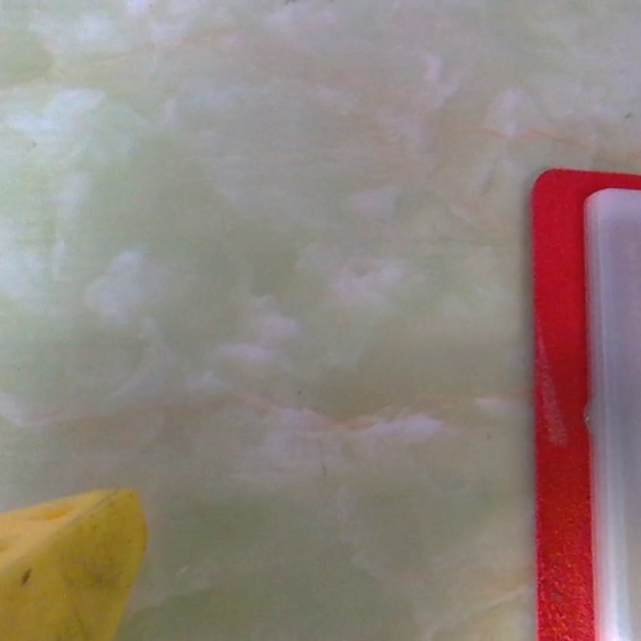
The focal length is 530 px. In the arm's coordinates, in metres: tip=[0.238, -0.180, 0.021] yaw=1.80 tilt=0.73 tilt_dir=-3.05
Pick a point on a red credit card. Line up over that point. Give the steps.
Red credit card: at (561, 190)
Where the gripper would land: (396, 479)
Gap right in the picture ~ 0.036 m
Gap up in the picture ~ 0.062 m
Picture right, in the arm's axes = (cos(yaw), sin(yaw)) = (cos(1.80), sin(1.80)) = (-0.227, 0.974)
Picture up, in the arm's axes = (-sin(yaw), cos(yaw)) = (-0.974, -0.227)
Move = gap right * picture right + gap up * picture up = 0.036 * (-0.227, 0.974) + 0.062 * (-0.974, -0.227) = (-0.069, 0.021) m
Goal = tip + move = (0.238, -0.180) + (-0.069, 0.021) = (0.169, -0.159) m
Distance to move = sqrt((-0.069)**2 + 0.021**2) = 0.072 m
Lined up before moving (within 0.02 m)? 0.072 >= 0.02, so no
